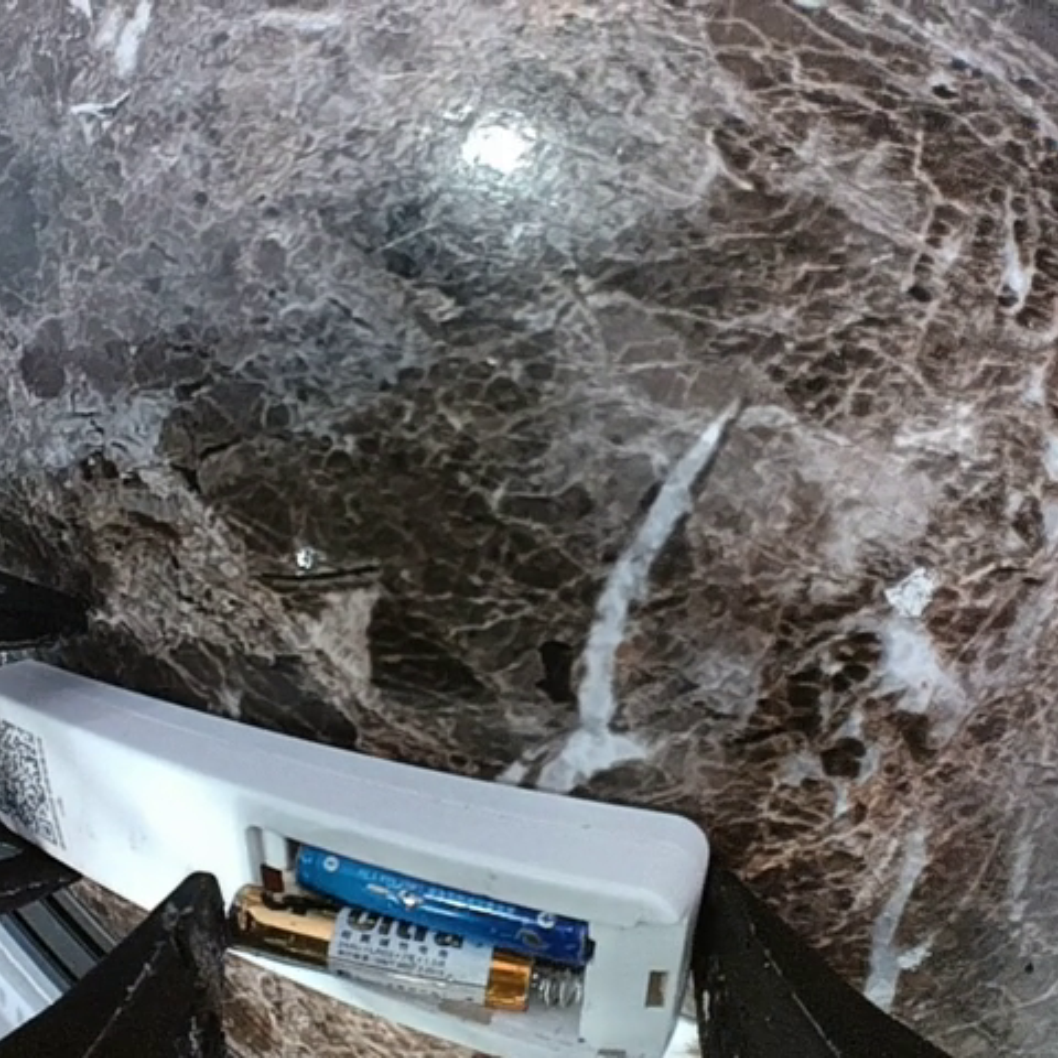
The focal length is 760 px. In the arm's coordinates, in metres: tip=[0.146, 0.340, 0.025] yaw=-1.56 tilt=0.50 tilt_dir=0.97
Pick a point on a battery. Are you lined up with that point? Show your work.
Battery: at (527, 931)
Spot straight below the gripper: (458, 914)
Error right in the picture ≈ 0.011 m
Error up in the picture ≈ 0.004 m
Picture right, in the arm's axes = (cos(yaw), sin(yaw)) = (cos(-1.56), sin(-1.56)) = (0.011, -1.000)
Picture up, in the arm's axes = (-sin(yaw), cos(yaw)) = (1.000, 0.011)
Move = error right * picture right + error up * picture up = 0.011 * (0.011, -1.000) + 0.004 * (1.000, 0.011) = (0.004, -0.011) m
Target = tip + move = (0.146, 0.340) + (0.004, -0.011) = (0.150, 0.329) m
Length of the move = sqrt(0.004^2 + (-0.011)^2) = 0.012 m
Lined up (within 0.02 m)? 0.012 < 0.02, so yes
